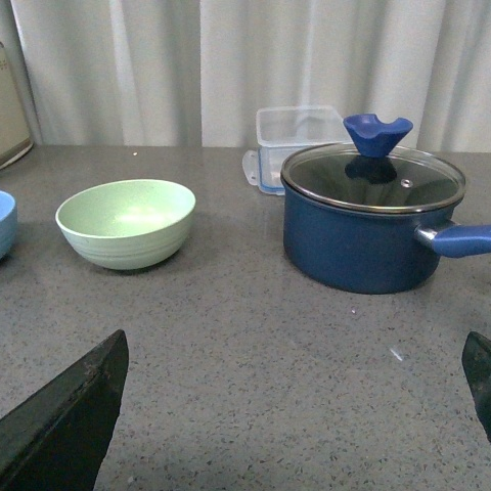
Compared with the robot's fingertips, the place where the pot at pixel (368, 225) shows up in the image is higher.
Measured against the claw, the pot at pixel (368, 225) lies right.
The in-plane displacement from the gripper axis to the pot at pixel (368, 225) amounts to 8.4 centimeters to the right and 7.8 centimeters down.
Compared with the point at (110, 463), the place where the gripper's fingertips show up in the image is higher.
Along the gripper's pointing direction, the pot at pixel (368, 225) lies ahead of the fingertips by 22.0 centimeters.
